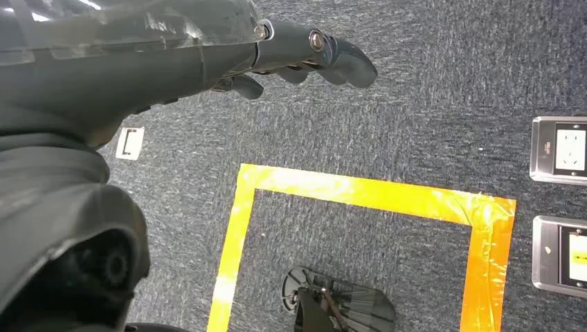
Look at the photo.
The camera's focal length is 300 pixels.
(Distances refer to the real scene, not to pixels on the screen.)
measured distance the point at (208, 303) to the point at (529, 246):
0.688 metres.
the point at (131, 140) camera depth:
0.997 metres.
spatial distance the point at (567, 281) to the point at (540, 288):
0.036 metres.
